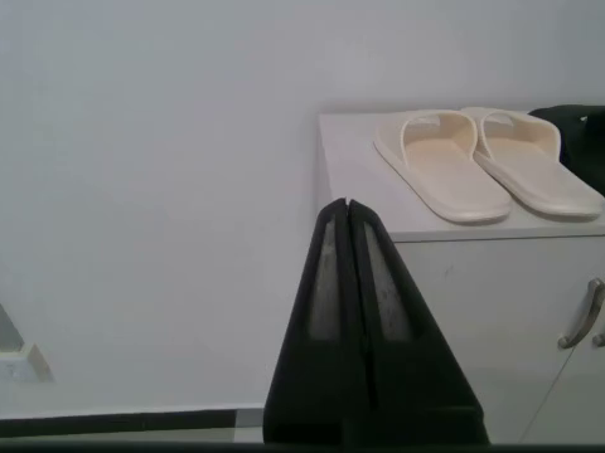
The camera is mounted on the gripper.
- What's the z-distance of pixel (211, 345) from the camera? (in centimeters) Number only.
= 75.5
- Does pixel (406, 45) appear deeper in the image than the cabinet located at (492, 290)?
= yep
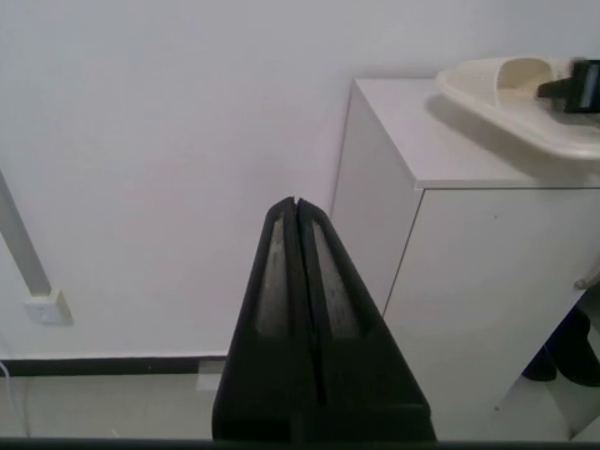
- What's the z-distance of pixel (549, 303) from the camera? (in centimeters) Number only.
= 52.4
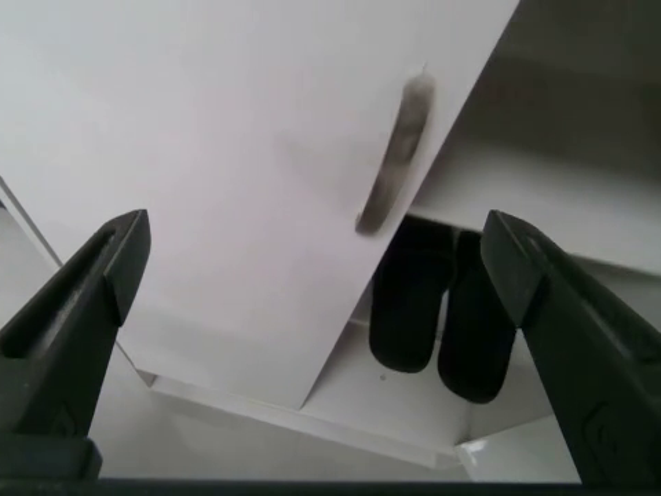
- What's the z-distance of pixel (105, 425) from the camera? (in centimeters) Number only.
= 69.4
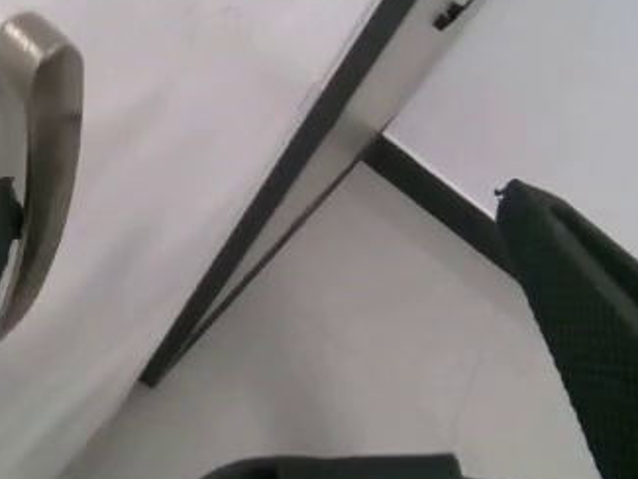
- What's the z-distance of pixel (428, 99) from the camera? (in centimeters) Number only.
= 128.6
